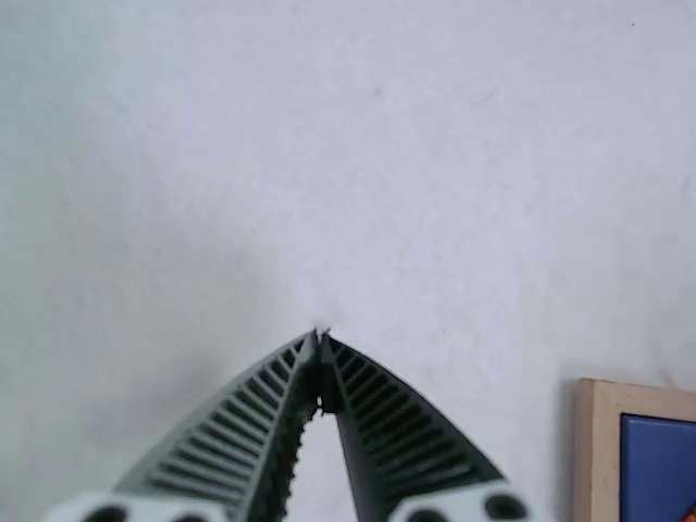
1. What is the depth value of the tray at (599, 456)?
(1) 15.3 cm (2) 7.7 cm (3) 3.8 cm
1
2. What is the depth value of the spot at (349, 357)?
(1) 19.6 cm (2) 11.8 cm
2
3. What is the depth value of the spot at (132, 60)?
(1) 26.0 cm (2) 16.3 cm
2
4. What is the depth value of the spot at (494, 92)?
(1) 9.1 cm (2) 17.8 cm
2
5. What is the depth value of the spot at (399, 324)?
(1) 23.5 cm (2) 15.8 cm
2
